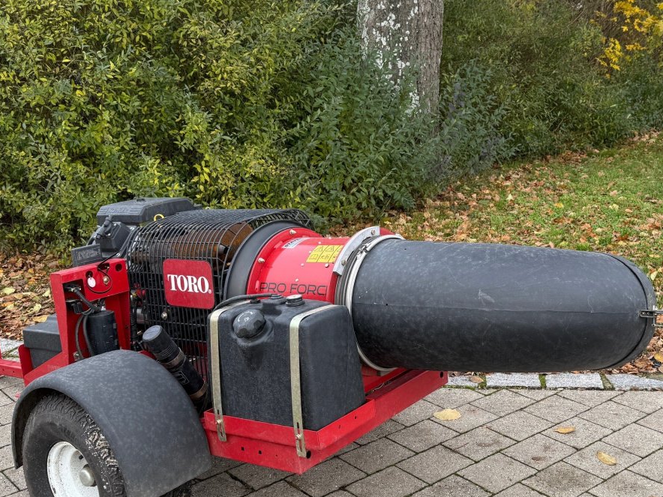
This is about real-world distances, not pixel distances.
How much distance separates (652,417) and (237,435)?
7.12 ft

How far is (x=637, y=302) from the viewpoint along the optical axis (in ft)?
8.48

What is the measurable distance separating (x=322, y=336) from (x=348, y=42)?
5.32m

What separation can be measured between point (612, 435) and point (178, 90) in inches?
158

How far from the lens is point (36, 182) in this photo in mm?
6422

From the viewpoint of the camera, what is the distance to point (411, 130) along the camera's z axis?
7.42 metres

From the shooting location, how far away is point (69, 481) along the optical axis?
3.11m

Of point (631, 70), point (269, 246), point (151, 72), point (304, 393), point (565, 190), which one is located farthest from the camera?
point (631, 70)

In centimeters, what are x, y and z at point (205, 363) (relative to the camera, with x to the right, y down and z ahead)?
(-45, 42, 314)

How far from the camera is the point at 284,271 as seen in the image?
9.88 feet

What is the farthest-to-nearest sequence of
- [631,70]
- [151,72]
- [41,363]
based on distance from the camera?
1. [631,70]
2. [151,72]
3. [41,363]

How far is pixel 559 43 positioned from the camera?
10112mm

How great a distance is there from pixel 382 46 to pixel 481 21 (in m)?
1.99

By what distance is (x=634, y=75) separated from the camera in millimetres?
11694

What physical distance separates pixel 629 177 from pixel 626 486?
5.87 metres

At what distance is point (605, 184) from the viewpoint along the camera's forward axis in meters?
8.41

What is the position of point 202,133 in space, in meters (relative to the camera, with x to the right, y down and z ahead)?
(-0.92, -0.83, 6.18)

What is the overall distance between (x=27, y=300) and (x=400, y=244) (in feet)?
12.8

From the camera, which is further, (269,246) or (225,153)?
(225,153)

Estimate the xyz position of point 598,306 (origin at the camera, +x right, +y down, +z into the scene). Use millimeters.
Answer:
(821, 180, 2542)

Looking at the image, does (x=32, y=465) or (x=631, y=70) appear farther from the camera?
(x=631, y=70)

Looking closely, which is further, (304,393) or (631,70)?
(631,70)

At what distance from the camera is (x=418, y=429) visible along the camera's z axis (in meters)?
3.96
